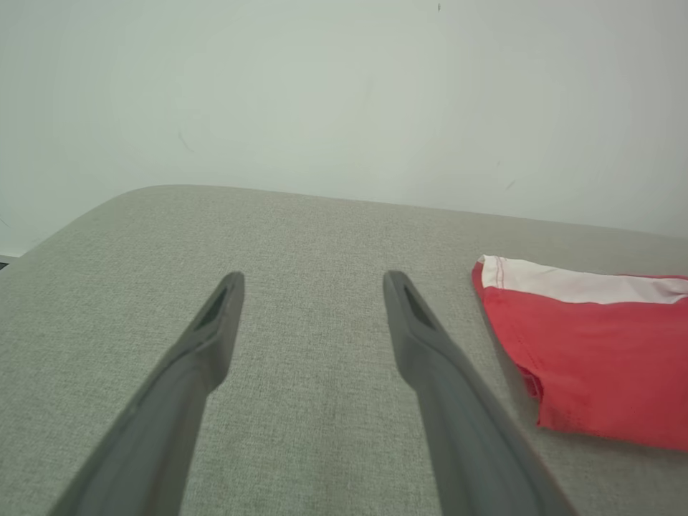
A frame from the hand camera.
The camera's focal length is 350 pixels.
**Let me check the distance from the point at [509, 366] to the point at [86, 443]. Answer in cm.**
approximately 26.3 cm

**Let me check the distance from the point at [489, 352] to the point at [165, 405]. Answer in cm.**
approximately 23.4 cm

**Let me check the distance from the point at [322, 144] to the point at [658, 204]. Answer in cm.**
approximately 61.6 cm

**What's nearer the camera in this picture, the point at [86, 443] or the point at [322, 144]?**
the point at [86, 443]

**Could you estimate how far the point at [658, 204] is from the camera (cm)?**
approximately 65.7 cm

**What distance separates the point at [165, 405] from the camera (cm)?**
approximately 6.1 cm

**Find out if the point at [565, 47] is farther than 85 cm from the camera**
no

